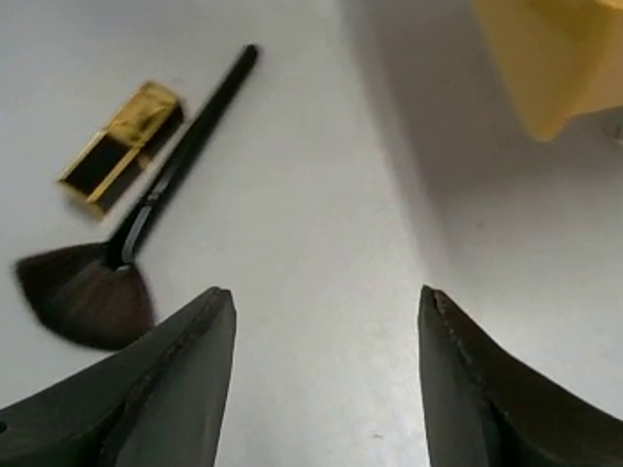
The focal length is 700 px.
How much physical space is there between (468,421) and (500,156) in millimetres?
306

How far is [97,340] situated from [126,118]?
115 mm

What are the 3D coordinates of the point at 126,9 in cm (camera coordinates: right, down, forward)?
(-11.1, -13.4, 42.6)

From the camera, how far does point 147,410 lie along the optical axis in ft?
0.299

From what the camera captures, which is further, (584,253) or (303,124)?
(303,124)

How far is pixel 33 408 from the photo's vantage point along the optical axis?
0.087m

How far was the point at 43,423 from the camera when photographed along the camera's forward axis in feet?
0.264

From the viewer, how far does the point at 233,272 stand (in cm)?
35.8

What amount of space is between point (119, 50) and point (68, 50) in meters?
0.029

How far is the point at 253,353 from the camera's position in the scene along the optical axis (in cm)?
34.1

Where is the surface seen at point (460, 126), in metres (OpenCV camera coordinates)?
(0.084, -0.060, 0.387)

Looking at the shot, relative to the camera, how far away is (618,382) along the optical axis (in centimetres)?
32.9

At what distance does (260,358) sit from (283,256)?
5.3 centimetres

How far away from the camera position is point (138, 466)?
89 mm

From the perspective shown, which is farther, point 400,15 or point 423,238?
point 400,15

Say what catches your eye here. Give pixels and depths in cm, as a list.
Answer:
- gold lipstick (122,144): 36.6 cm
- fan-headed brush (149,210): 36.5 cm

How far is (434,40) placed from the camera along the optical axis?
411mm

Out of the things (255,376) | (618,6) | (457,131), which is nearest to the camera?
(618,6)
